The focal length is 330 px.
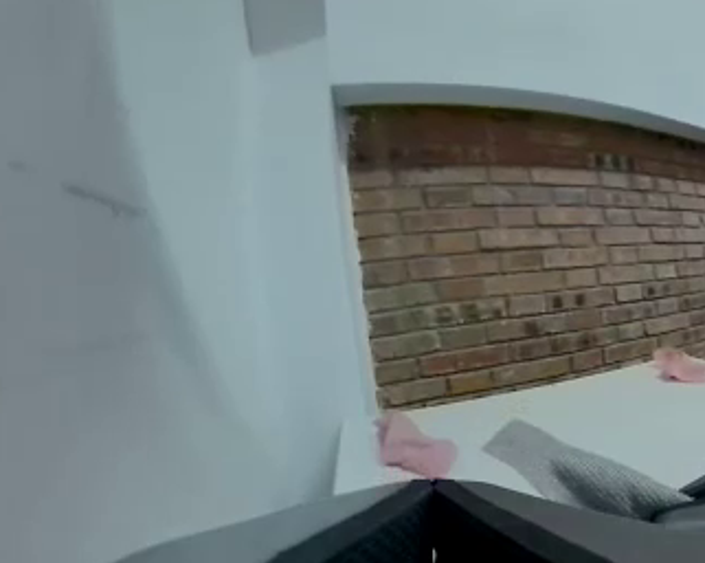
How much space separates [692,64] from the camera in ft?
2.153

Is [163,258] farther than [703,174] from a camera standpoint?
No

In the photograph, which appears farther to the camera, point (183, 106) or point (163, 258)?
point (183, 106)

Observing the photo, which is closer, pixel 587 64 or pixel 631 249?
pixel 587 64

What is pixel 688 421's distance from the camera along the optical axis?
0.926 feet

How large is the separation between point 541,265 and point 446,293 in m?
0.271

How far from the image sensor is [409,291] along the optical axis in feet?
2.519

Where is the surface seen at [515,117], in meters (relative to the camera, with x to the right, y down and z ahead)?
(0.418, -0.459, 0.791)

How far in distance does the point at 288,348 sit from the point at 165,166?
1.153 ft

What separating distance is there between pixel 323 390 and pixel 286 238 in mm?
267

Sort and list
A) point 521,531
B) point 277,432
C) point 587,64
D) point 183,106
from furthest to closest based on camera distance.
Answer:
point 587,64 > point 277,432 > point 183,106 > point 521,531

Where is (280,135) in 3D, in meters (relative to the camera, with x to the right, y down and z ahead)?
(-0.133, -0.258, 0.585)

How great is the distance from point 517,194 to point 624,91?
43.2cm

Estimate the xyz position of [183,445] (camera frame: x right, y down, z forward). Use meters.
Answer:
(-0.148, 0.132, 0.256)

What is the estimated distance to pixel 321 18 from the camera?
0.562 meters

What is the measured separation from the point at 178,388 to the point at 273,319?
0.298m

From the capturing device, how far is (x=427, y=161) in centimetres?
78.7

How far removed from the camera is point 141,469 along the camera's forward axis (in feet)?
0.641

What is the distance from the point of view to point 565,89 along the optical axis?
2.109 feet

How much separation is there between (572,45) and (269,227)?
2.828ft

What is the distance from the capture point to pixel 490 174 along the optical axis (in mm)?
783

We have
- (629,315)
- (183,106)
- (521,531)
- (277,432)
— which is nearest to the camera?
(521,531)

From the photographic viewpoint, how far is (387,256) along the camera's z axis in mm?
773
